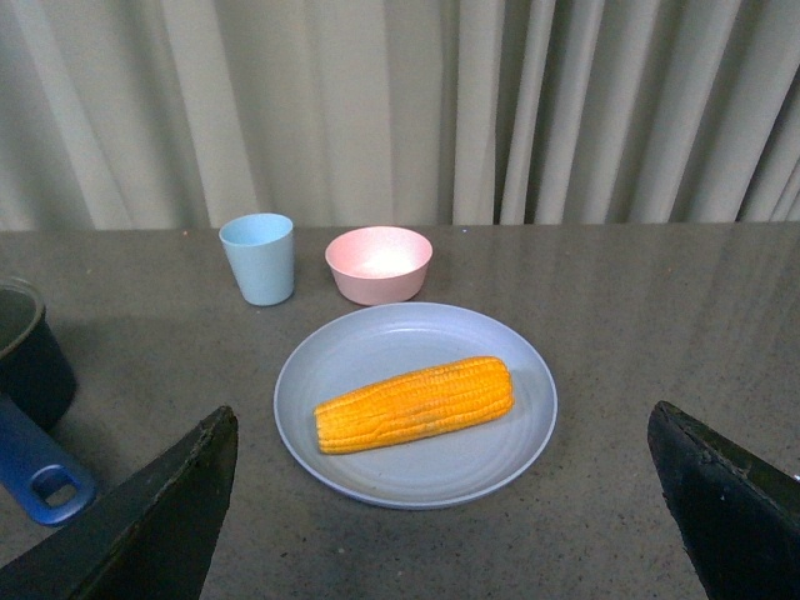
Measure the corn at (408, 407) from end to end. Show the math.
Real size ~ 14.9 cm
Edge pixels: (317, 430), (510, 382)
Size in the image = sqrt((510 - 317)**2 + (430 - 382)**2) = 199 px
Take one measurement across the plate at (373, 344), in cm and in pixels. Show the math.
Real size ~ 21.9 cm
Edge pixels: (274, 406), (556, 406)
Size in the image = 556 - 274 = 282 px
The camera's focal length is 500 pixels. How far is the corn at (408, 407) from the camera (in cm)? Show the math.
Depth = focal length * real size / size in the image = 500 * 14.9 / 199 = 37.4 cm
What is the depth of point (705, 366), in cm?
46.4
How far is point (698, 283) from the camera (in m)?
0.59
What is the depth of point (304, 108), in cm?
64.8
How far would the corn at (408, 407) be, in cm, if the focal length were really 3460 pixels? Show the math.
Depth = focal length * real size / size in the image = 3460 * 14.9 / 199 = 259.1 cm
